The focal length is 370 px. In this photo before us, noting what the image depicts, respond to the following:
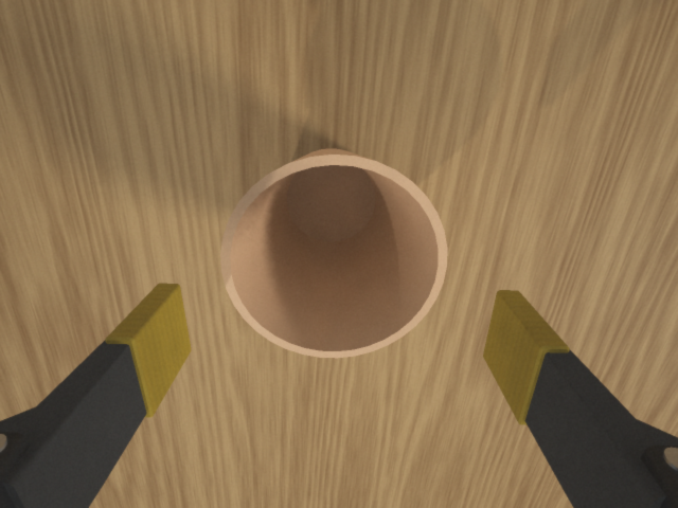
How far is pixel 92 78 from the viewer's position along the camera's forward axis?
0.166 meters

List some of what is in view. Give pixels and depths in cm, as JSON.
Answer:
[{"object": "cup", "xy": [334, 255], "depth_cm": 18.8}]

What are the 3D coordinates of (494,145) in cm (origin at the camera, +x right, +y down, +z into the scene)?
(7.8, -5.4, 18.5)

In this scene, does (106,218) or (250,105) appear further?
(106,218)

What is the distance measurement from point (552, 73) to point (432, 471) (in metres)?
0.281

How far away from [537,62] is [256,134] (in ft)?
0.443

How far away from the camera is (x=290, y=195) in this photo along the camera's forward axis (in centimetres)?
18.8

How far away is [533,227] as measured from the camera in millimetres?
205

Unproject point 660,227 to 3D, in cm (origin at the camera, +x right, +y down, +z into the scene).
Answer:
(18.0, -1.5, 20.7)

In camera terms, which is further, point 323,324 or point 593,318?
point 593,318

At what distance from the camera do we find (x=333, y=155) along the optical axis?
105 mm

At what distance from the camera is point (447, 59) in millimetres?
168

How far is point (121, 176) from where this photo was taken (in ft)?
0.607

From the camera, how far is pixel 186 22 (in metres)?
0.159

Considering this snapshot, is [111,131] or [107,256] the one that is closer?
[111,131]

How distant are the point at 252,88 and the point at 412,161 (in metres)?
0.084

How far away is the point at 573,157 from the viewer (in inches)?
7.45

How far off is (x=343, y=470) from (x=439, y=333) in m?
0.141
